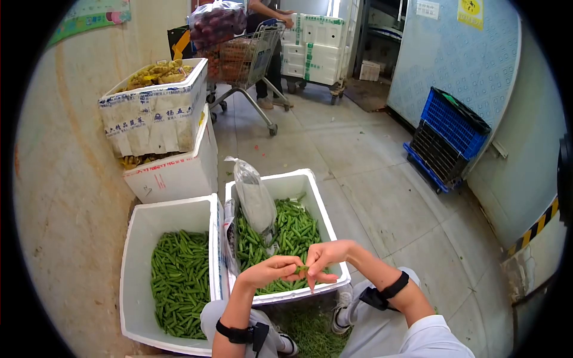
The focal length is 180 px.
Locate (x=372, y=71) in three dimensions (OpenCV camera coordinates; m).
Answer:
(1.384, -1.868, 2.519)

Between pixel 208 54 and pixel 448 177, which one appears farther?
pixel 208 54

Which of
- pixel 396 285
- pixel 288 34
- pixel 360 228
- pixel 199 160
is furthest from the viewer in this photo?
pixel 288 34

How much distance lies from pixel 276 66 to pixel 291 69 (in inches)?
14.06

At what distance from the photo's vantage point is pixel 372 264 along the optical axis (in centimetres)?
32.2

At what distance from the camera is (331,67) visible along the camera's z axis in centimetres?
158.2

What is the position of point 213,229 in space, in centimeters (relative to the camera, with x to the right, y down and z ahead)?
(-27.6, 17.3, 58.1)

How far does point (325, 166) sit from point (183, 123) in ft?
3.060

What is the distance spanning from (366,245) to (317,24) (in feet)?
6.233

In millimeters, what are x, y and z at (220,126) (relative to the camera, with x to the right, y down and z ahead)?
(-680, -507, 1584)

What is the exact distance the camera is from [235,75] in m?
1.201

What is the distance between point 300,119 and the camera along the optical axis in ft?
5.463

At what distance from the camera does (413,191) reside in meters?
1.135

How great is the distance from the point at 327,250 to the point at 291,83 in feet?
6.879

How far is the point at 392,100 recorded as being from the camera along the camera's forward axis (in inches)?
69.77

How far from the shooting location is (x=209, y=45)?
3.406ft

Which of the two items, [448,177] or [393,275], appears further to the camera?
[448,177]

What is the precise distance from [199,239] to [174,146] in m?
0.454

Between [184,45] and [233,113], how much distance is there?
3.388 ft

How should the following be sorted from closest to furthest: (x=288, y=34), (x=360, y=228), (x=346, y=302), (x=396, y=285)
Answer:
(x=396, y=285), (x=346, y=302), (x=360, y=228), (x=288, y=34)

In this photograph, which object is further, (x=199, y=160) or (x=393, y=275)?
(x=199, y=160)

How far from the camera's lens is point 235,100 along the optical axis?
6.550 ft

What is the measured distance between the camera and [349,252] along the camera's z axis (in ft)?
1.114
